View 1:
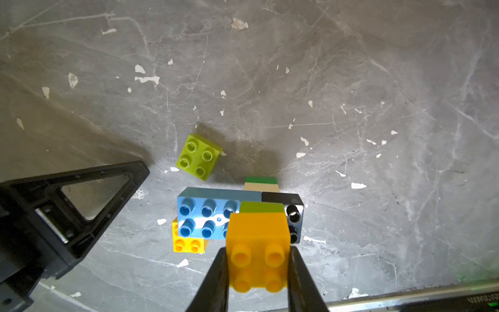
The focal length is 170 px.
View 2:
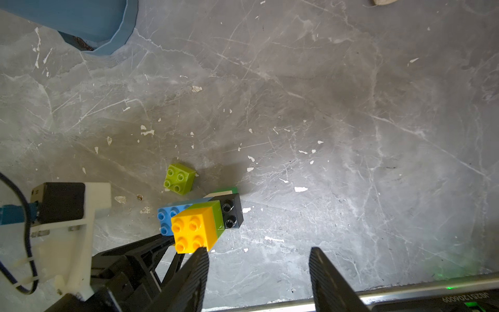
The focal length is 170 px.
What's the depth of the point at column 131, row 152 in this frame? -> 0.275 m
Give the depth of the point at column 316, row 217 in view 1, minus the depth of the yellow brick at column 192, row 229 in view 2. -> 0.047 m
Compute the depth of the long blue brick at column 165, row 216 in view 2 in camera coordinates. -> 0.195 m
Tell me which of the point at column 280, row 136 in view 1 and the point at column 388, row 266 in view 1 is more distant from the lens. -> The point at column 388, row 266 in view 1
